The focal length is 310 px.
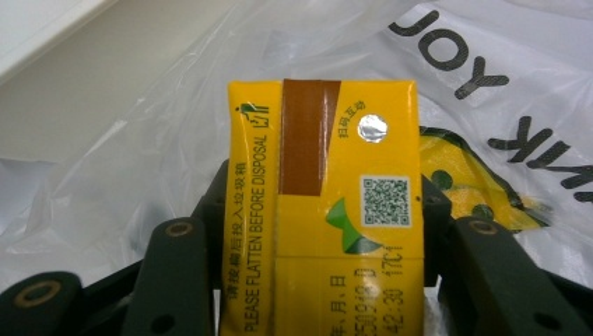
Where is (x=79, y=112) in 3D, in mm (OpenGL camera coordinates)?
(-101, 26, -141)

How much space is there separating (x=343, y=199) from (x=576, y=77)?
17.9 cm

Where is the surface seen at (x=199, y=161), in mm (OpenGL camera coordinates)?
(-54, 3, -171)

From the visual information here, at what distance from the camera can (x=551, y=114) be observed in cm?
16.3

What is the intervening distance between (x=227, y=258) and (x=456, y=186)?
14.4 cm

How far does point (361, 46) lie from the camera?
179 mm

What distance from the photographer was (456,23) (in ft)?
0.566

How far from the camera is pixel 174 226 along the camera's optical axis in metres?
0.073

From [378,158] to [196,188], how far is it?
0.122 meters

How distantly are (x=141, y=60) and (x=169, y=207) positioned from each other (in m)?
0.077

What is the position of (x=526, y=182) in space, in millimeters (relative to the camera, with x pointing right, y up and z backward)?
(128, -8, -167)

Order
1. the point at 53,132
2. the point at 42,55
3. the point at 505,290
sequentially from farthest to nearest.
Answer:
the point at 53,132 → the point at 42,55 → the point at 505,290

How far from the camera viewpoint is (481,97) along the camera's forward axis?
0.558 feet

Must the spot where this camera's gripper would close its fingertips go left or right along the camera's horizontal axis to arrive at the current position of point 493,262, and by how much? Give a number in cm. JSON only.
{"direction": "right", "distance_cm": 3.1}

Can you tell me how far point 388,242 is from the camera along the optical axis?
7.0 centimetres

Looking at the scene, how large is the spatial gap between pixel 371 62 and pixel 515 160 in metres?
0.098

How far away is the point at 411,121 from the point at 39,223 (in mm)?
200

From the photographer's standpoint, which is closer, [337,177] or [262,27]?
[337,177]

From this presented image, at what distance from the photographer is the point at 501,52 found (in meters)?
0.169

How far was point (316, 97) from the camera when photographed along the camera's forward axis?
0.249 ft

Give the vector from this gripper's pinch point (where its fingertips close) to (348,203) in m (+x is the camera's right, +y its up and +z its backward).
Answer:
(0.004, -0.002, 0.041)

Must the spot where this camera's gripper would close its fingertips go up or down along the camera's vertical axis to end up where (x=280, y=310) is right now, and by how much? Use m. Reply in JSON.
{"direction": "down", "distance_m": 0.026}

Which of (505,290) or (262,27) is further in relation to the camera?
(262,27)

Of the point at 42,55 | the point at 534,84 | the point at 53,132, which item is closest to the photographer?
the point at 42,55

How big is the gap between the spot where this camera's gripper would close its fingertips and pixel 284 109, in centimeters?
4.4

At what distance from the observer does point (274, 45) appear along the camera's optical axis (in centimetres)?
18.0

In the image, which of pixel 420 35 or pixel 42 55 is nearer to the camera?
pixel 42 55
